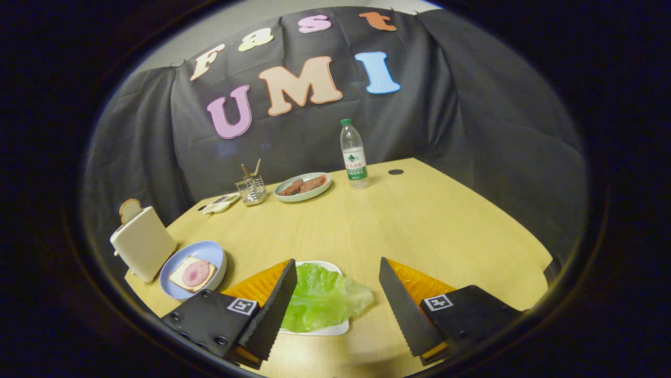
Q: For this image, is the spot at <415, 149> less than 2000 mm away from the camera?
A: yes
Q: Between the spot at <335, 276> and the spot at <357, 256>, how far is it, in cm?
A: 6.7 cm
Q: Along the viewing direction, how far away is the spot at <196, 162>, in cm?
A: 81.2 cm
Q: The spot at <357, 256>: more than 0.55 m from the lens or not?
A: no
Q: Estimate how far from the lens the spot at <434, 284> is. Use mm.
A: 90 mm
